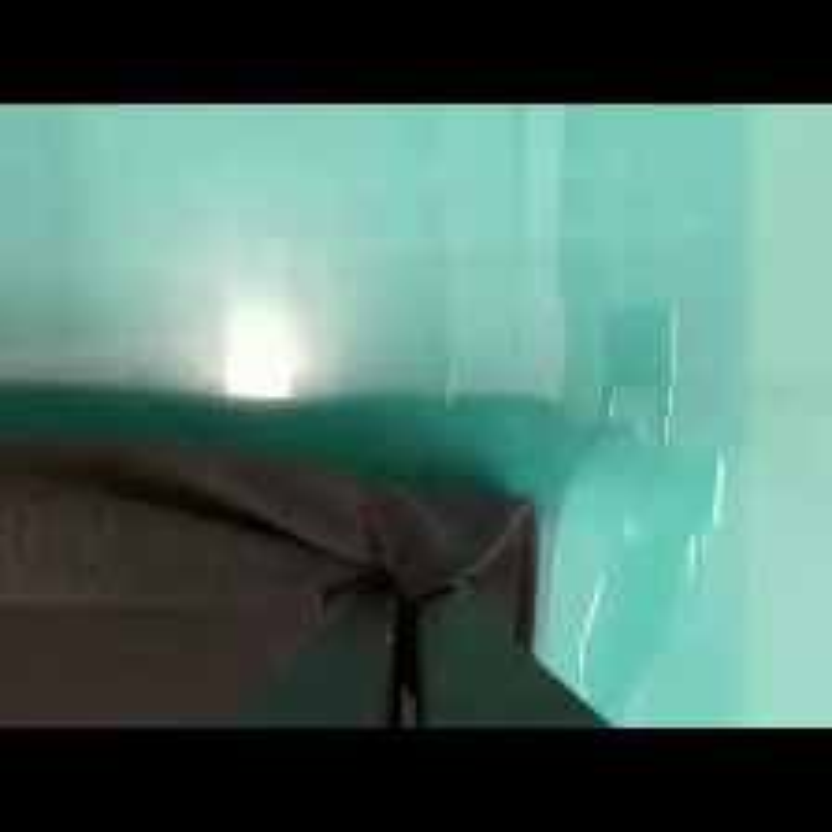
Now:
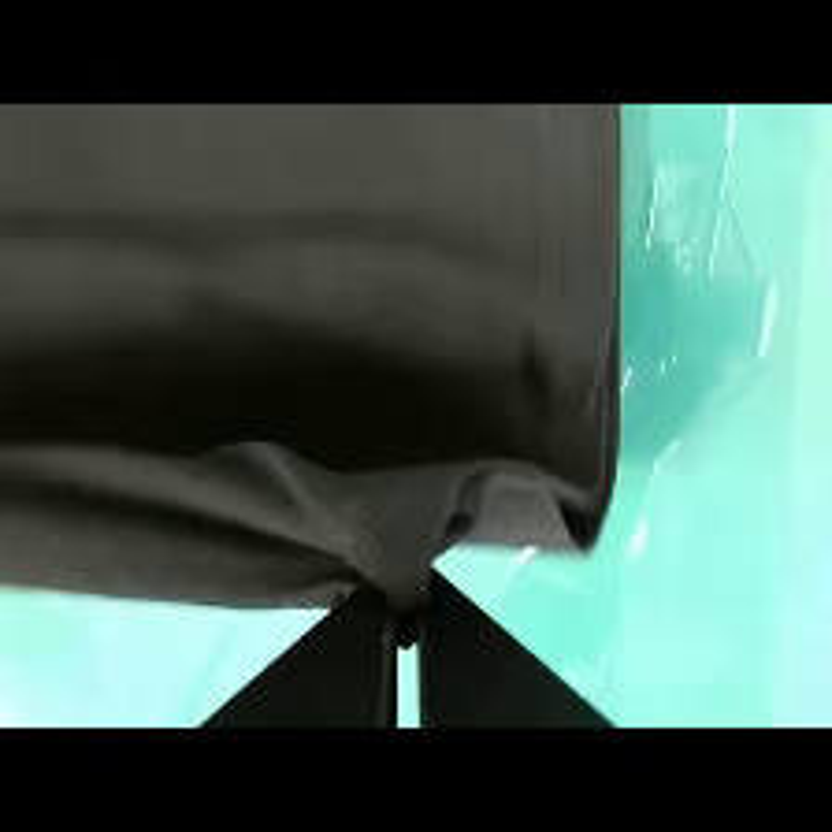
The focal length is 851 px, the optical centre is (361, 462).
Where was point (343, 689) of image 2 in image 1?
on the gripper
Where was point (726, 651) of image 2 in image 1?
out of view
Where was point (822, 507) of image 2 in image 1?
out of view
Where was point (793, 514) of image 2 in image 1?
out of view
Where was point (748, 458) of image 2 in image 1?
out of view
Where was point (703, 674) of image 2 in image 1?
out of view
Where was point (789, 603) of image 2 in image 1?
out of view
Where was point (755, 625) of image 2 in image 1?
out of view
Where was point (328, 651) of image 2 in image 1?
on the gripper
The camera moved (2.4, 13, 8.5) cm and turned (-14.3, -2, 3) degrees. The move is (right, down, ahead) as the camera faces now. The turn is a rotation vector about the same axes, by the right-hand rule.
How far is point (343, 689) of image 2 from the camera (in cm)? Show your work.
Match in image 1: it moves with the camera, so can't triangulate
Estimated depth ≈ 11.3 cm
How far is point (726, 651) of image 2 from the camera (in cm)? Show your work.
Match in image 1: out of view, so can't triangulate
Estimated depth ≈ 31.4 cm
